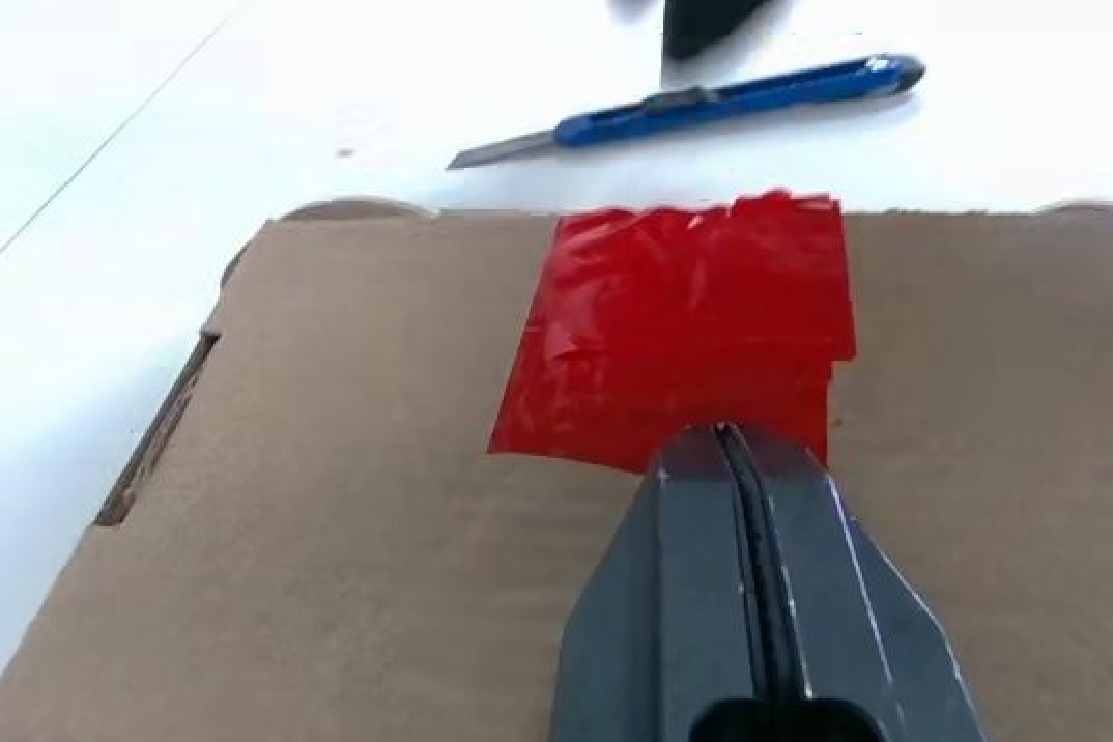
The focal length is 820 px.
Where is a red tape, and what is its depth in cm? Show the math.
Location: (685, 326)
Endpoints: (521, 342), (852, 323)
Span in pixels = √((852 − 521)² + (342 − 323)²) = 332 px
True span ≈ 4.9 cm
Distance from the camera = focal length × true span / span in pixels = 820 × 4.9 / 332 = 12.1 cm
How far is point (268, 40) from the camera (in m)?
0.321
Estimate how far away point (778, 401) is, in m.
0.111
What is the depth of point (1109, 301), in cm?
12.8
